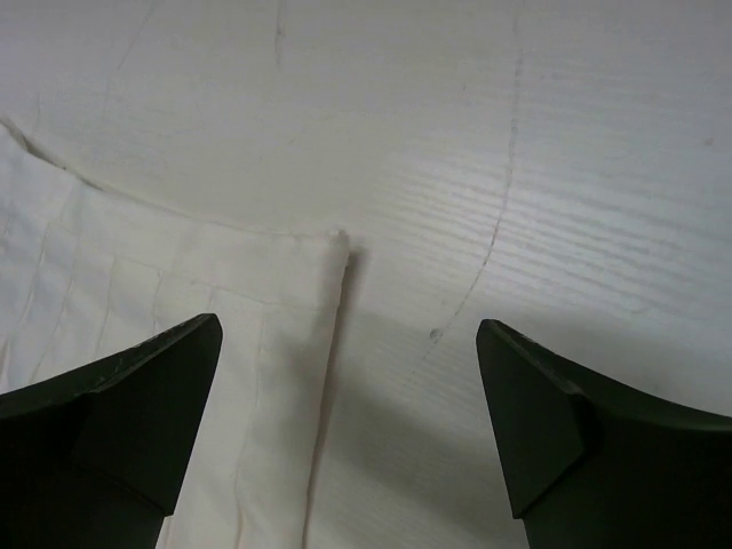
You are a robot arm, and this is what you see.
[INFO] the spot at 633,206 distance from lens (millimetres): 148
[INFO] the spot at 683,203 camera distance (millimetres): 142
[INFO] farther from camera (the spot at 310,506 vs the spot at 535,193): spot at 310,506
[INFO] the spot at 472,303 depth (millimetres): 167
